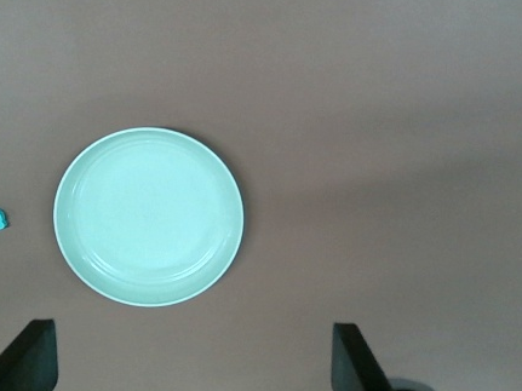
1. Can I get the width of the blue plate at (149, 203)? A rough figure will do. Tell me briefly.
About 20 centimeters, judging by the image.
